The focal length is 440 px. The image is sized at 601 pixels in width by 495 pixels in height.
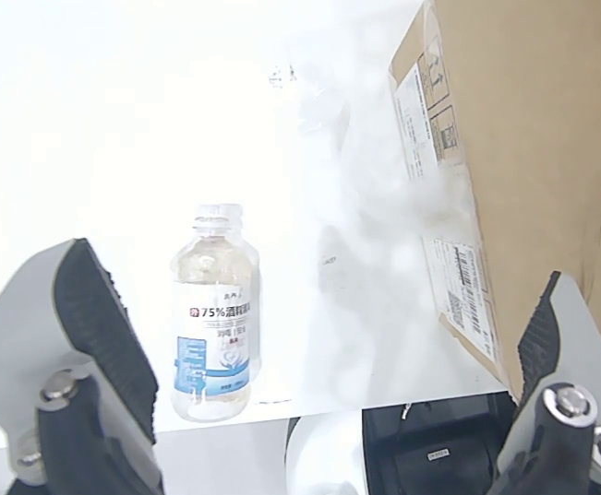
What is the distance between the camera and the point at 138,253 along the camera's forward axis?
1.335ft

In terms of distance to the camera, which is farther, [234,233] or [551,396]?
[234,233]

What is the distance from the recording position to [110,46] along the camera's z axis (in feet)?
1.27

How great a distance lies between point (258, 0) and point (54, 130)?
0.21 metres

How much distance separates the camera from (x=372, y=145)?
393mm

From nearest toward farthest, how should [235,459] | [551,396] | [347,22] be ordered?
[551,396] < [347,22] < [235,459]

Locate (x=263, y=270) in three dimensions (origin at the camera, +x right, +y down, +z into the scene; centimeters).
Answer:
(-3.4, 2.1, 40.9)

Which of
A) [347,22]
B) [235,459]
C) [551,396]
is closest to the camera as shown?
[551,396]

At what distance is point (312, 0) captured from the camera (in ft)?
1.24

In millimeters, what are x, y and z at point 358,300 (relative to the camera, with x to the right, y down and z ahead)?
(55, 49, 411)

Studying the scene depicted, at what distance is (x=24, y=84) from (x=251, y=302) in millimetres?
275

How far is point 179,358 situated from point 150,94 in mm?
228

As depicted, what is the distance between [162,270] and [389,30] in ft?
0.96

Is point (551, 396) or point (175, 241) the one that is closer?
point (551, 396)

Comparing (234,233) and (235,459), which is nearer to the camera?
(234,233)

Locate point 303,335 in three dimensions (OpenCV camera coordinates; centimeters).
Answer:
(0.3, 8.3, 41.6)

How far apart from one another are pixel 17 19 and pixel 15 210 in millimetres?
165

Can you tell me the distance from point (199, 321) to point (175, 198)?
0.12 meters

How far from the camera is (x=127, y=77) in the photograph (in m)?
0.39

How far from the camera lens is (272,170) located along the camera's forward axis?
0.40 metres

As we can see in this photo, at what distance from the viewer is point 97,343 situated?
0.10 m

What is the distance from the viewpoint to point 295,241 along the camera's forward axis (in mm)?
405

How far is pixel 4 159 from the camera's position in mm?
397
